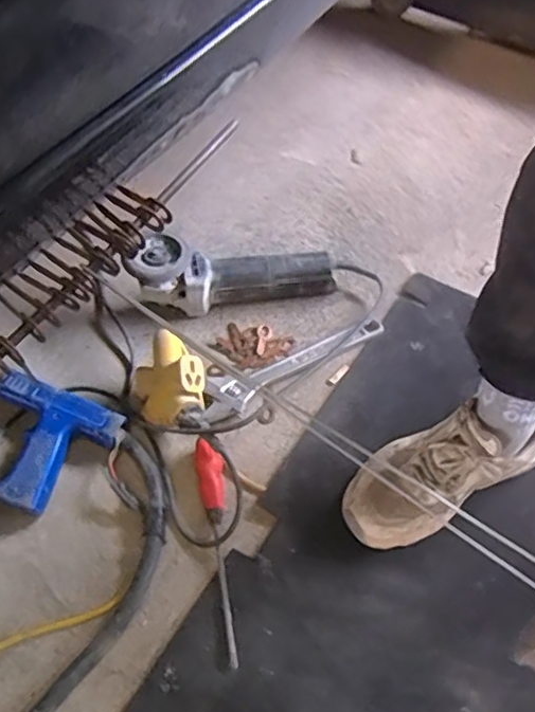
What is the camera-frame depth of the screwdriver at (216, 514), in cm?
68.7
